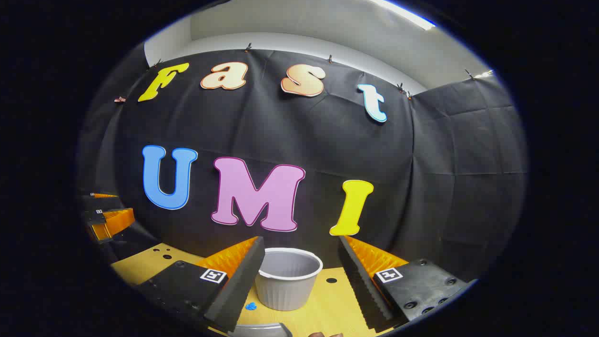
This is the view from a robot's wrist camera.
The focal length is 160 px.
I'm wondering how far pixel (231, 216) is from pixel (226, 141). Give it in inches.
13.9 in
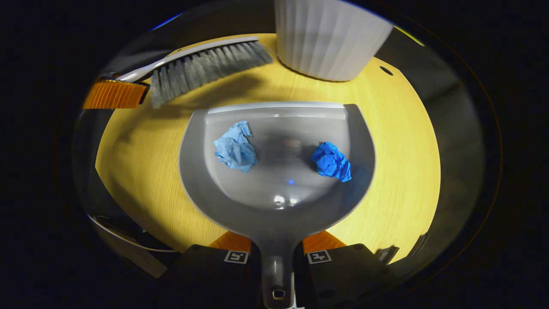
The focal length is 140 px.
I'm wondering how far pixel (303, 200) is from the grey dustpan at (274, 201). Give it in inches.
1.3 in
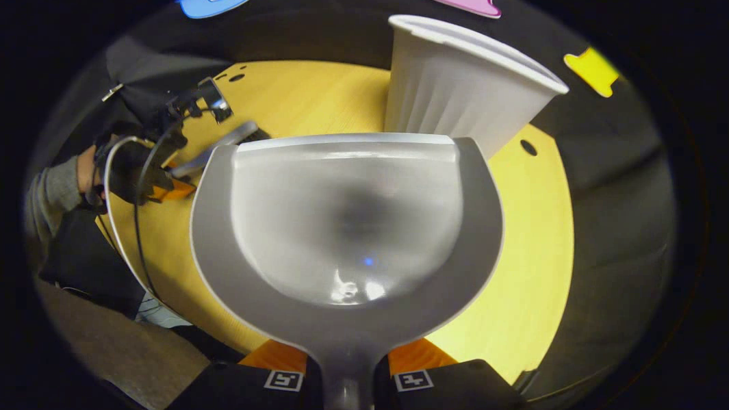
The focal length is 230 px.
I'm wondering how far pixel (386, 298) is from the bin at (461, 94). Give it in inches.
8.5 in
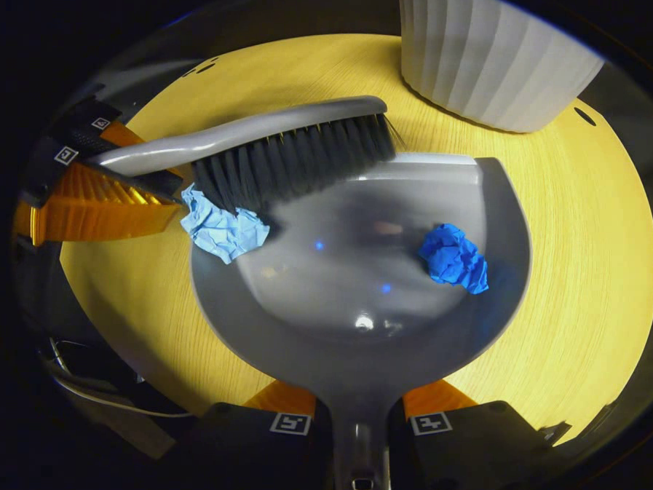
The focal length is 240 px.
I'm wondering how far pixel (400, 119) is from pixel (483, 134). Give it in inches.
3.2 in
